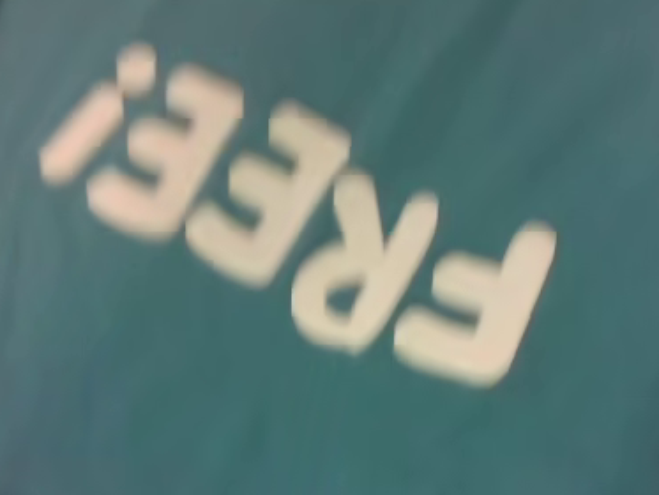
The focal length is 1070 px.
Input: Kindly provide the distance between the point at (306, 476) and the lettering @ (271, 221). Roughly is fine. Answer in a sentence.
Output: The point at (306, 476) and the lettering @ (271, 221) are 0.08 m apart.
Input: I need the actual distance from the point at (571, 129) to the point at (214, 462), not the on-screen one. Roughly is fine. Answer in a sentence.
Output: distance from the point at (571, 129) to the point at (214, 462) is roughly 0.14 m
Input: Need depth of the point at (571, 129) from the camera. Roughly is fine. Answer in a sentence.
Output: The point at (571, 129) is at a depth of 0.31 m.
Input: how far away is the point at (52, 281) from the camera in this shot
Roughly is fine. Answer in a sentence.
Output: The point at (52, 281) has a depth from the camera of 0.34 m.
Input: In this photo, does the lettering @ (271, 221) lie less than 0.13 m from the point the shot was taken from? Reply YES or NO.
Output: NO
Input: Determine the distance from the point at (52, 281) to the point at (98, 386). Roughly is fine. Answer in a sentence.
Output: The distance of the point at (52, 281) from the point at (98, 386) is about 0.04 m.
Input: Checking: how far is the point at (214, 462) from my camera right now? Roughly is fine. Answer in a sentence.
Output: From the viewpoint of this photo, the point at (214, 462) is 0.30 m away.
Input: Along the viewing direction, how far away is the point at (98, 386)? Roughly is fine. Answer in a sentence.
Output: The distance from the camera to the point at (98, 386) is 0.32 m.
